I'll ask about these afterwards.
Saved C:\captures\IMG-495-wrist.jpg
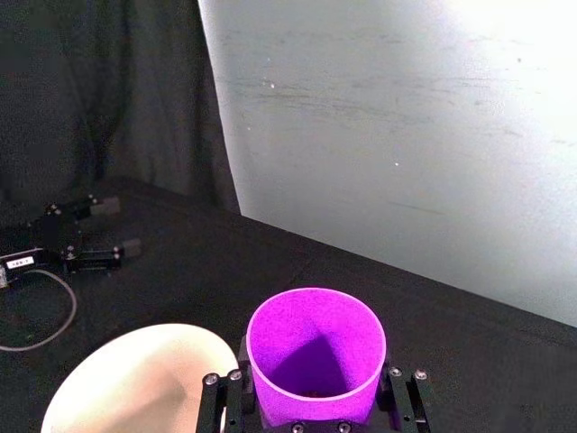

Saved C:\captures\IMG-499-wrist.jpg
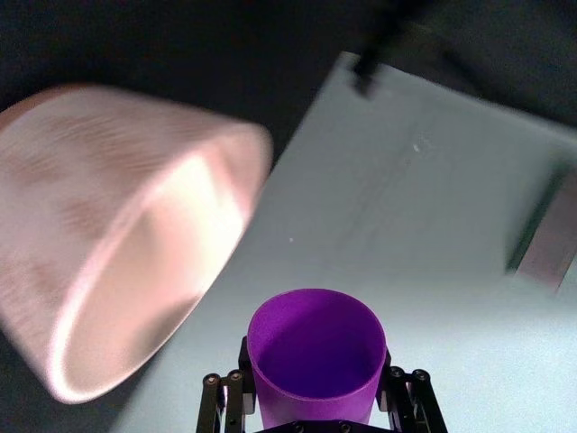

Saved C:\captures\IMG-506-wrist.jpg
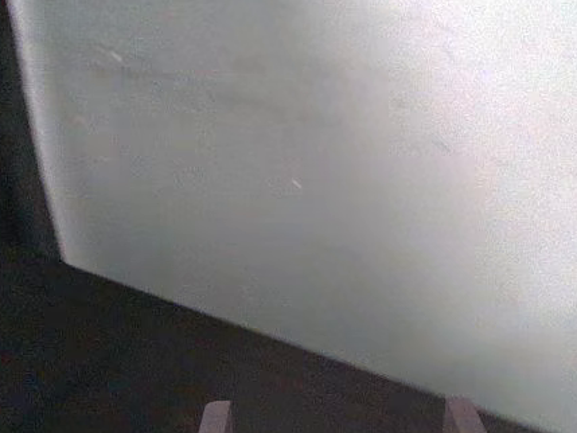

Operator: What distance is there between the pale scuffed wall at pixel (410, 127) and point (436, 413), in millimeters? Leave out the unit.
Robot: 373
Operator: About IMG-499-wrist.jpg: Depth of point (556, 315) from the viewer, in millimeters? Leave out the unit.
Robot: 732
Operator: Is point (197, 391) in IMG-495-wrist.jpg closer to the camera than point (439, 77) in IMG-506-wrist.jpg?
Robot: yep
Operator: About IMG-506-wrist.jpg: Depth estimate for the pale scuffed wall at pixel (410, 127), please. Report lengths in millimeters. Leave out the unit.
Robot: 670
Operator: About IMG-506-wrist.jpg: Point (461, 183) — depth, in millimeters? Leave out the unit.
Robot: 667
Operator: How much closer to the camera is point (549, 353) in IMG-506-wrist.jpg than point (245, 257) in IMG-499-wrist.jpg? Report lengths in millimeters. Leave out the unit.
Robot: 107
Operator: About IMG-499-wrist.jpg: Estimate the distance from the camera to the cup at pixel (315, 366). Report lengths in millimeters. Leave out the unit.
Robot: 164
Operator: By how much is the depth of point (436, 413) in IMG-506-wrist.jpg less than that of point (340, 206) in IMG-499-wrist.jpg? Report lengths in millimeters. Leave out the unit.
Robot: 382
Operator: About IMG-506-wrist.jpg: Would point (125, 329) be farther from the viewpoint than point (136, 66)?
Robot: nope
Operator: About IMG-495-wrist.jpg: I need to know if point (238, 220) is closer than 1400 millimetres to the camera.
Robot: yep
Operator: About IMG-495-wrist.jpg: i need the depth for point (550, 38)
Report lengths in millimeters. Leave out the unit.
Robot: 528
